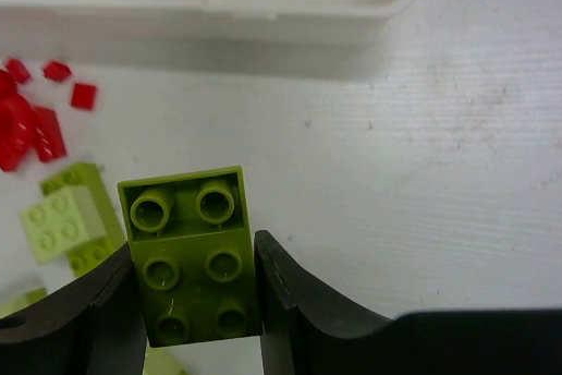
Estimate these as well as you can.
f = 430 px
1. Is the lime yellow-green studded plastic brick near (63, 221)'s pixel x-coordinate less than half the image width?
yes
2. Suppose a radar at the camera lens pinged once. Would the echo off the green brick near (187, 224) arrive after the echo off the lime yellow-green studded plastic brick near (63, 221)?
no
